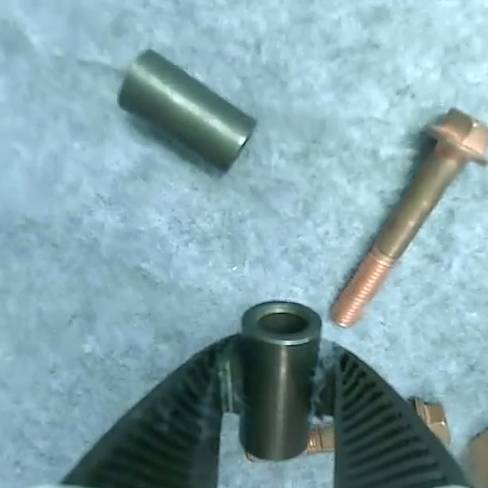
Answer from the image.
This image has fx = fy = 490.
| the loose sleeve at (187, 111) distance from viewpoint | 13.1 centimetres. |
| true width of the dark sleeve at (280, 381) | 1.8 centimetres. |
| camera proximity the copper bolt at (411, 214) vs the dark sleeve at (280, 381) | The dark sleeve. |
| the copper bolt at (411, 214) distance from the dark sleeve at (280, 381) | 6.6 centimetres. |
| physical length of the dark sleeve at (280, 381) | 3.8 centimetres. |
